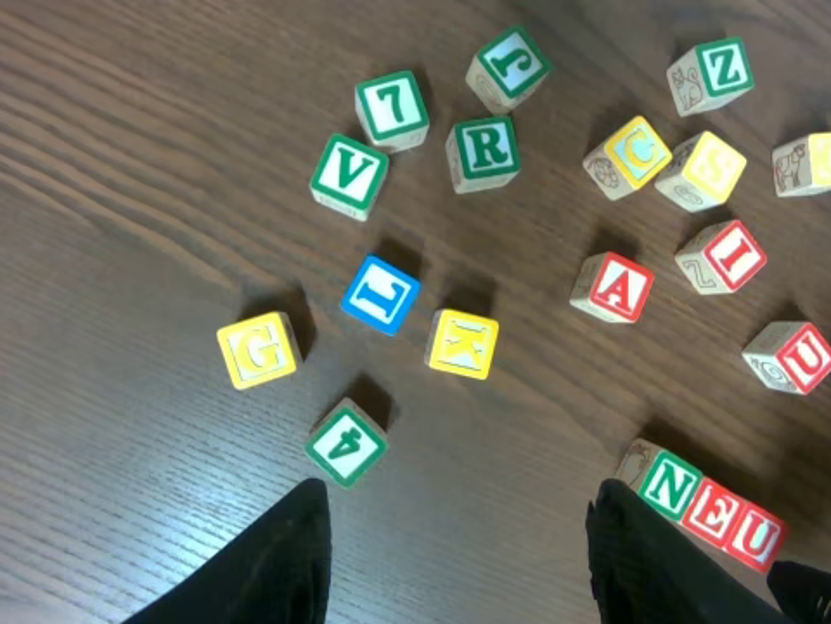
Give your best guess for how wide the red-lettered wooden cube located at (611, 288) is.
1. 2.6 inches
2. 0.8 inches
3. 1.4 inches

3.

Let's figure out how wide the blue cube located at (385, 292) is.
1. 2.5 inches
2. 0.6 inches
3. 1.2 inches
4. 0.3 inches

3.

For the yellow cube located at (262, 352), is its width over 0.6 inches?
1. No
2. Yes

2.

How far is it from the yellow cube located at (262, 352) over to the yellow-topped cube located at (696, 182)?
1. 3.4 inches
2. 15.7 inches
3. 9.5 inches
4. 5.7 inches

3.

